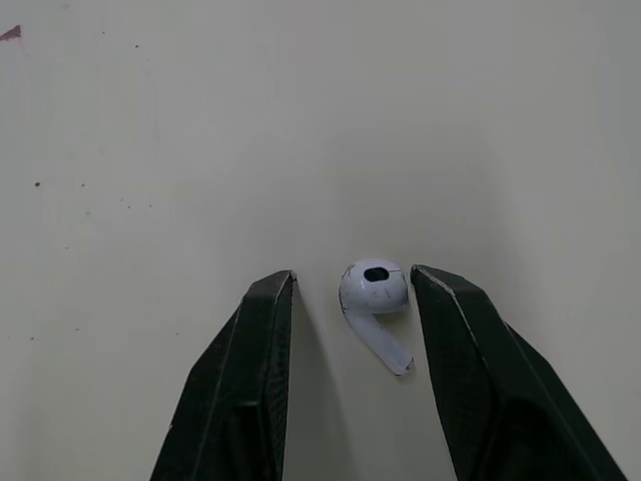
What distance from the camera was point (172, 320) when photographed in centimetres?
10.1

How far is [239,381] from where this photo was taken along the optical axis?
0.205ft

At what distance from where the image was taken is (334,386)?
0.098 metres

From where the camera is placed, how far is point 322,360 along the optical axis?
9.9 cm

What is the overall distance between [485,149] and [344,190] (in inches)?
1.67

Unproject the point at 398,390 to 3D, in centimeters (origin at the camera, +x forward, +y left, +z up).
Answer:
(9.8, -1.9, -3.7)

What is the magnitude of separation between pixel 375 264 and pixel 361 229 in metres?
0.010

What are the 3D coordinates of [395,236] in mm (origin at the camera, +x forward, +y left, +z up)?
(105, -19, 1)

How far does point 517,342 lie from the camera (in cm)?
6.6

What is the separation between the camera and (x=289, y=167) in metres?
0.107

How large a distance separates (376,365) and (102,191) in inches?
3.41

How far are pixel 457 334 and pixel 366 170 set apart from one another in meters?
0.052

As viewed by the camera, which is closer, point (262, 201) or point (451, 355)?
point (451, 355)

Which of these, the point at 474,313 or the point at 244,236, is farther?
the point at 244,236

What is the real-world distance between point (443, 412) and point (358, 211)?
2.06 inches

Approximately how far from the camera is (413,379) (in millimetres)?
99

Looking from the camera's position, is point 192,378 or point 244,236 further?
point 244,236

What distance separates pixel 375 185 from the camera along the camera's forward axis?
10.7 centimetres

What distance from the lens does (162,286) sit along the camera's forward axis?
0.334ft

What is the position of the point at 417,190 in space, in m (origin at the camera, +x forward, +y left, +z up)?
(0.108, -0.026, 0.014)
